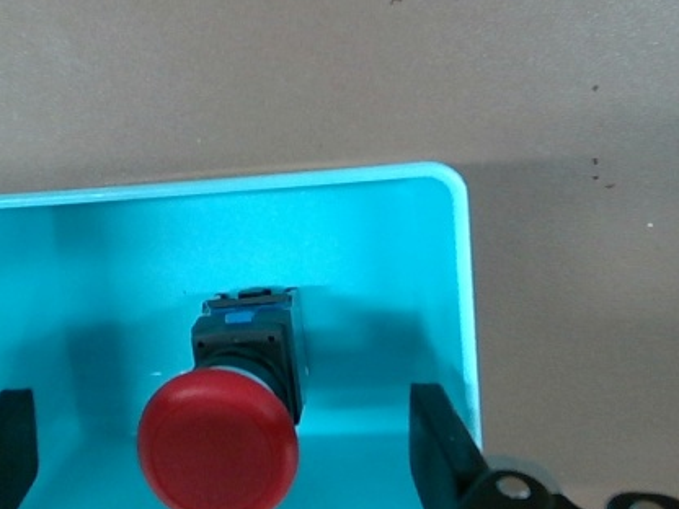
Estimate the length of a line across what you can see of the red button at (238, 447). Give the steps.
Real size: about 3.6 cm
Endpoints: (137, 447), (297, 447)
Size in the image = 297 - 137 = 160 px
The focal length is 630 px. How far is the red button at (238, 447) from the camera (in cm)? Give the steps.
Depth = focal length * real size / size in the image = 630 * 3.6 / 160 = 14.2 cm
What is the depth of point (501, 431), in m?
0.21
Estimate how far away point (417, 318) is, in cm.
20.8
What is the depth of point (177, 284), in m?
0.22
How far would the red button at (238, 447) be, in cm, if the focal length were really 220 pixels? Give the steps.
Depth = focal length * real size / size in the image = 220 * 3.6 / 160 = 5.0 cm
